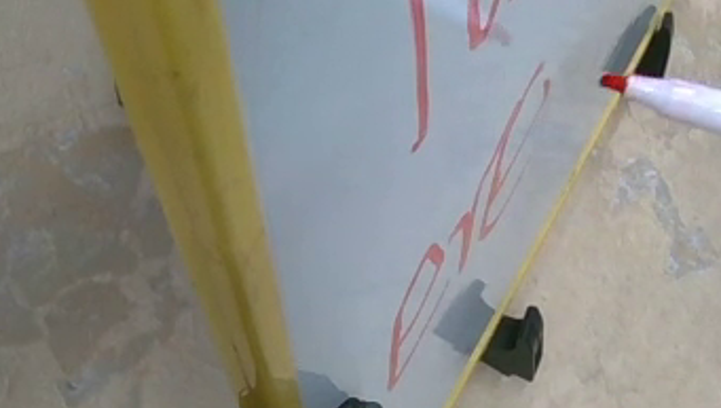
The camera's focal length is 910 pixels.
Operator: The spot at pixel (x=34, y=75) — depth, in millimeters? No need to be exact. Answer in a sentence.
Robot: The spot at pixel (x=34, y=75) lies at roughly 293 millimeters from the camera.
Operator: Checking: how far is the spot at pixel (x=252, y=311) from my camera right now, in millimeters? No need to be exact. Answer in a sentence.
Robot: The estimated depth of the spot at pixel (x=252, y=311) from the camera is 97 millimeters.
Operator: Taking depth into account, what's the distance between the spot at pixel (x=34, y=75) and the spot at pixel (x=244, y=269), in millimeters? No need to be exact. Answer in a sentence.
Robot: Taking depth into account, the spot at pixel (x=34, y=75) and the spot at pixel (x=244, y=269) are 227 millimeters apart.
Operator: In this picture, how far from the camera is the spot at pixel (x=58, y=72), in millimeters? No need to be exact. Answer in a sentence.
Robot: The range from the camera to the spot at pixel (x=58, y=72) is 296 millimeters.
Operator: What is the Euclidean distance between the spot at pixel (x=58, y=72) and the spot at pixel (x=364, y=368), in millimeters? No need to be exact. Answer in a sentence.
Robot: A straight line from the spot at pixel (x=58, y=72) to the spot at pixel (x=364, y=368) would be 178 millimeters long.
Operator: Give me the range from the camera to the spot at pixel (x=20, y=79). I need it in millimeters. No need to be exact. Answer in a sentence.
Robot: In camera coordinates, the spot at pixel (x=20, y=79) has a depth of 291 millimeters.
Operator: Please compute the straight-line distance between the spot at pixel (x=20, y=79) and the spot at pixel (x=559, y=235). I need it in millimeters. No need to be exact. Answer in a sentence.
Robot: Measured in 3D, the distance from the spot at pixel (x=20, y=79) to the spot at pixel (x=559, y=235) is 203 millimeters.
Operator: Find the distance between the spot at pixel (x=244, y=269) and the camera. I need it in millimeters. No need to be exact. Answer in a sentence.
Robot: Measured from the camera, the spot at pixel (x=244, y=269) is 91 millimeters away.
